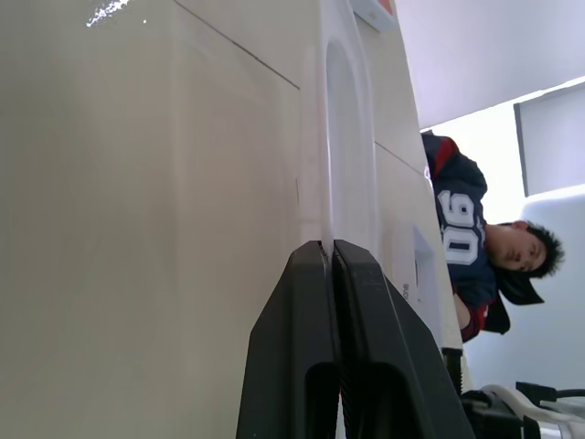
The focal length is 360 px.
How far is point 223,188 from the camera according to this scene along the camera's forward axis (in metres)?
0.20

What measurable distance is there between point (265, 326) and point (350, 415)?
0.073 ft

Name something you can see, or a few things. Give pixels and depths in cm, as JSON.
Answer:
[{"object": "person", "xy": [471, 251], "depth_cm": 100.0}]

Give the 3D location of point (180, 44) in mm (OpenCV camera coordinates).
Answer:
(-60, -96, 193)

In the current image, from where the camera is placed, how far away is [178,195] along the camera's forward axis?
0.17 metres

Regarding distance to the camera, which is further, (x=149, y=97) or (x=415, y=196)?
(x=415, y=196)

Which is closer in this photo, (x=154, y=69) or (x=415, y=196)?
(x=154, y=69)

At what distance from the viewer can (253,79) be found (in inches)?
9.67

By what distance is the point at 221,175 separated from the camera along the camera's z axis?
0.645ft

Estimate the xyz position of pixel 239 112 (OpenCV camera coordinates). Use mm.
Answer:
(-33, -67, 224)

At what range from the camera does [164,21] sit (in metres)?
0.19

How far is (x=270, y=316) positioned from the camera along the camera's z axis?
0.07m

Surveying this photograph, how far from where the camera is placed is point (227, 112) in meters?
0.21

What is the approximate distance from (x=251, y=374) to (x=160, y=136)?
0.14 meters

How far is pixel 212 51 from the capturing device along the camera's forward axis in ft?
0.70

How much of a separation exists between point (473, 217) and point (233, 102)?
38.01 inches

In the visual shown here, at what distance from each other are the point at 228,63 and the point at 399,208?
304 mm

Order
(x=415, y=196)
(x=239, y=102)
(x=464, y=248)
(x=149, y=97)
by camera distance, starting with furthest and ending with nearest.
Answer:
(x=464, y=248)
(x=415, y=196)
(x=239, y=102)
(x=149, y=97)
